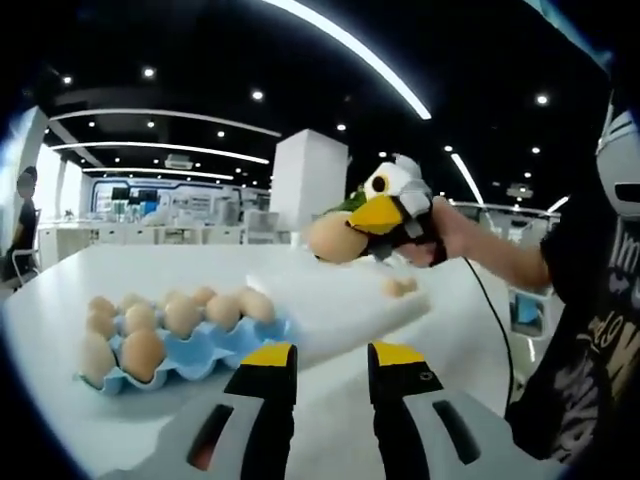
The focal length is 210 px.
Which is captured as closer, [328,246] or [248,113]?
[328,246]

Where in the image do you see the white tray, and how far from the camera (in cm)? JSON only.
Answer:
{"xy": [329, 300], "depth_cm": 31.3}

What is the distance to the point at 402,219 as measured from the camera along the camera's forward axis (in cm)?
17.1

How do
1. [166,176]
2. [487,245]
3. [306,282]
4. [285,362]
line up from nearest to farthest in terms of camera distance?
1. [285,362]
2. [487,245]
3. [306,282]
4. [166,176]

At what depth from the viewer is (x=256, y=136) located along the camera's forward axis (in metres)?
4.041

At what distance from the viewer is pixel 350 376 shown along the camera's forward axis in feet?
0.593

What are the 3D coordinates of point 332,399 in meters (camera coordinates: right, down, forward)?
(0.005, 0.132, 0.147)

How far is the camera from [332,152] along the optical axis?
380.9 centimetres

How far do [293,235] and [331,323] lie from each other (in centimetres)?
105.5

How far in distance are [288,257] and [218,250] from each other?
1.027 feet

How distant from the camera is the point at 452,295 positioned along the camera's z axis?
457 millimetres

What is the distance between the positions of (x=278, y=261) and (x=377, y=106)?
3298mm

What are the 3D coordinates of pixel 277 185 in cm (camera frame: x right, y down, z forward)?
(-97.1, -116.6, 396.8)

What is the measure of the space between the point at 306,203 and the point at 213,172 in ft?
14.218

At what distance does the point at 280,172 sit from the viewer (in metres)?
3.922

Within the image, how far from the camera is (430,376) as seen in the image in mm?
63

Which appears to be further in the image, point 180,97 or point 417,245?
point 180,97

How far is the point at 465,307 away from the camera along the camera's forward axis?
14.73 inches

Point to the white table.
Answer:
(90, 425)

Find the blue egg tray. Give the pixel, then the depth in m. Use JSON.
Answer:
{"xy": [216, 346], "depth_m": 0.157}
